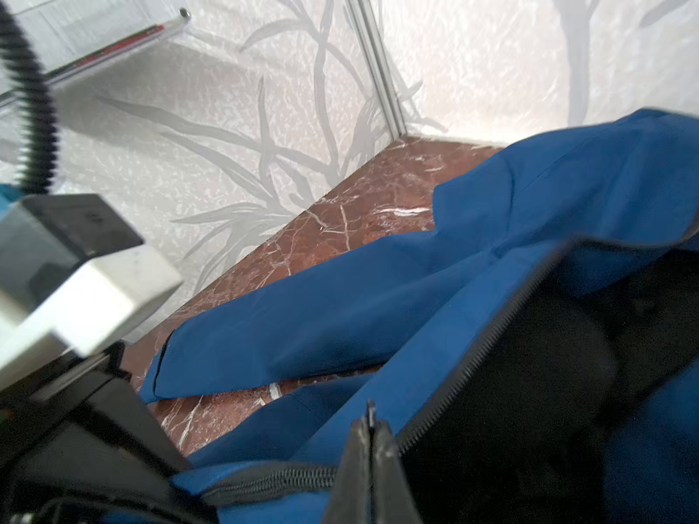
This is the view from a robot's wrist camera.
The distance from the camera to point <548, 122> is 0.428 metres.
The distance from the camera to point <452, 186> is 0.327 metres.
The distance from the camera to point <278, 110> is 0.596 metres.
